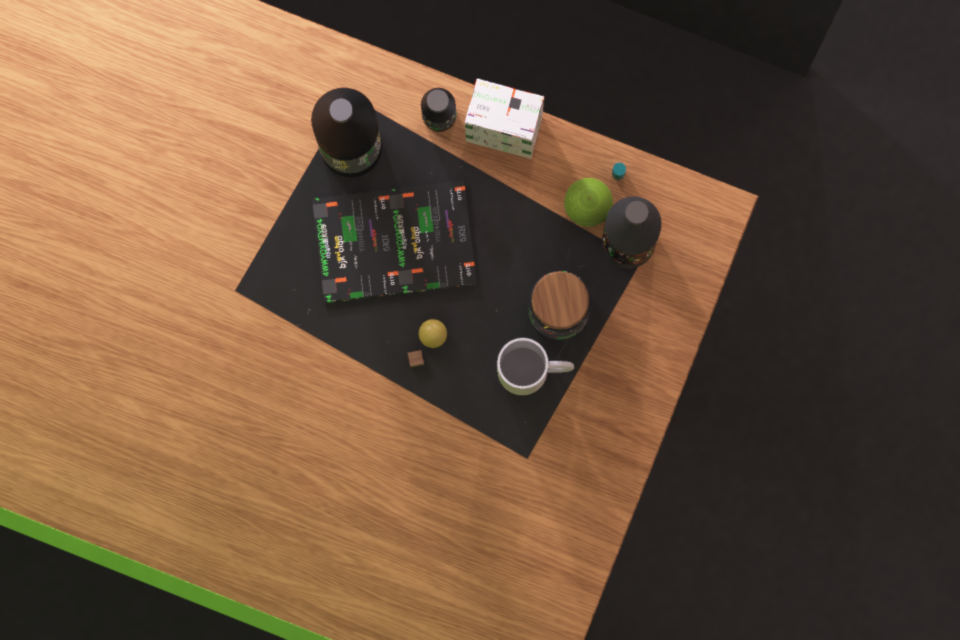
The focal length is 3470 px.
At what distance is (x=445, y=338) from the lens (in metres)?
4.860

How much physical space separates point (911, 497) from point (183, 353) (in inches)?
50.26

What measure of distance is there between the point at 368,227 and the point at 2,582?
100.3 centimetres

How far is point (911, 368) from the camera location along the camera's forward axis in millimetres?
5510

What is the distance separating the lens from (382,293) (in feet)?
16.010

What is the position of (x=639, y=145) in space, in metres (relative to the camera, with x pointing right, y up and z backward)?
(0.255, 0.279, -5.552)

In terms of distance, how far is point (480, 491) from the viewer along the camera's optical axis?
4.862 metres

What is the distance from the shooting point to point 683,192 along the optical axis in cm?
490.6

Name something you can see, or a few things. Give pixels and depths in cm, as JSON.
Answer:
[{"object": "jar", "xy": [559, 305], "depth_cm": 476.6}, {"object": "box", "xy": [504, 118], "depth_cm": 475.4}]

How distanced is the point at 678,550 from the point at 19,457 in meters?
1.151

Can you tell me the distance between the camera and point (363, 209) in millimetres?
4893

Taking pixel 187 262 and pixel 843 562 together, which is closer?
pixel 187 262

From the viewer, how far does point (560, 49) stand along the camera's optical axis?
557.0 cm

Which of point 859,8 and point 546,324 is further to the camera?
point 859,8

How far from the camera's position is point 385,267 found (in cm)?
488.4

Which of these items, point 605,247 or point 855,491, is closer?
point 605,247

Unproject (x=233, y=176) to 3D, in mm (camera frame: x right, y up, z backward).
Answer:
(-349, 203, -4912)

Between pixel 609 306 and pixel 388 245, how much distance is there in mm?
323
